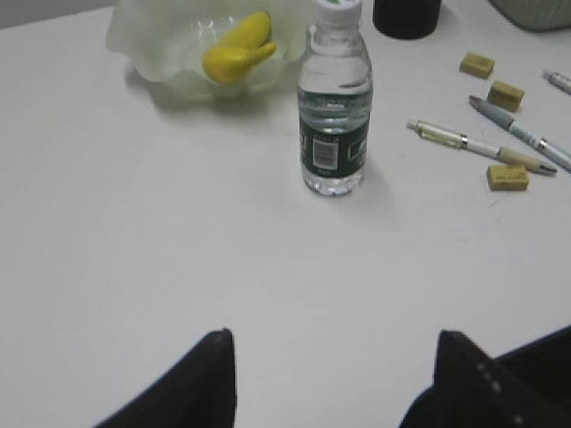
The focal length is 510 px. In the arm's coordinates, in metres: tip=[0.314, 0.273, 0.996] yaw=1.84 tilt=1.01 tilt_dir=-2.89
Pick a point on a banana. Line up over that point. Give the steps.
Banana: at (226, 64)
Going straight down, the gripper lands: below the picture
Error right in the picture ≈ -0.086 m
Error up in the picture ≈ 0.346 m
Picture right, in the arm's axes = (cos(yaw), sin(yaw)) = (cos(1.84), sin(1.84)) = (-0.266, 0.964)
Picture up, in the arm's axes = (-sin(yaw), cos(yaw)) = (-0.964, -0.266)
Move = error right × picture right + error up × picture up = -0.086 × (-0.266, 0.964) + 0.346 × (-0.964, -0.266) = (-0.311, -0.175) m
New position = tip + move = (0.314, 0.273) + (-0.311, -0.175) = (0.003, 0.098) m
Distance to move = √((-0.311)² + (-0.175)²) = 0.357 m
Lined up already (within 0.02 m)? 0.357 ≥ 0.02, so no
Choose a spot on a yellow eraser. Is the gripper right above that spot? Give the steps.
Yellow eraser: at (505, 176)
Going straight down, the gripper lands: below the picture
Error right in the picture ≈ 0.166 m
Error up in the picture ≈ 0.271 m
Picture right, in the arm's axes = (cos(yaw), sin(yaw)) = (cos(1.84), sin(1.84)) = (-0.266, 0.964)
Picture up, in the arm's axes = (-sin(yaw), cos(yaw)) = (-0.964, -0.266)
Move = error right × picture right + error up × picture up = 0.166 × (-0.266, 0.964) + 0.271 × (-0.964, -0.266) = (-0.305, 0.088) m
New position = tip + move = (0.314, 0.273) + (-0.305, 0.088) = (0.009, 0.361) m
Distance to move = √((-0.305)² + 0.088²) = 0.317 m
Lined up (within 0.02 m)? 0.317 ≥ 0.02, so no
